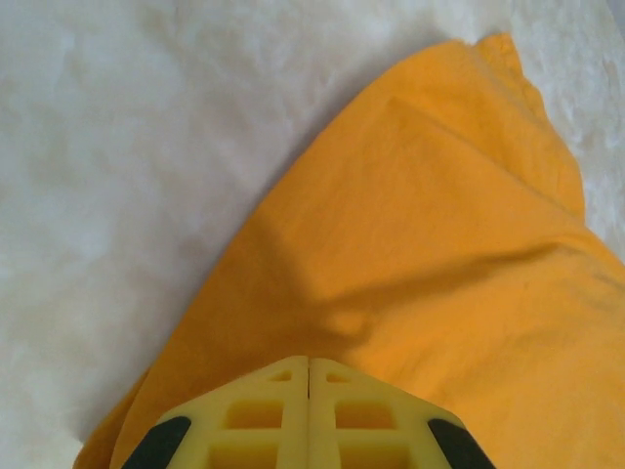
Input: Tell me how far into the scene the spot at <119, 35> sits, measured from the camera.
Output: 6.9 inches
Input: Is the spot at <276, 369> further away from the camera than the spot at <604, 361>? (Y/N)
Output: N
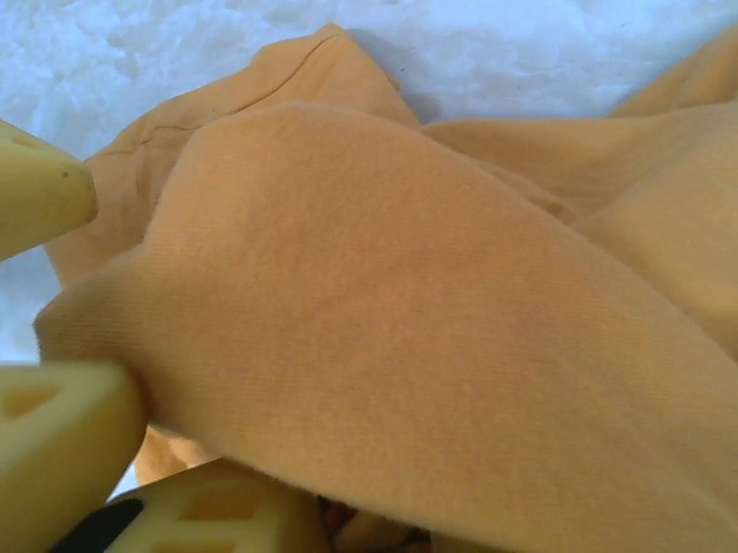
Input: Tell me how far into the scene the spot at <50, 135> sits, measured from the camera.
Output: 12.3 inches
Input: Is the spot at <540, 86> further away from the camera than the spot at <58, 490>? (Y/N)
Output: Y
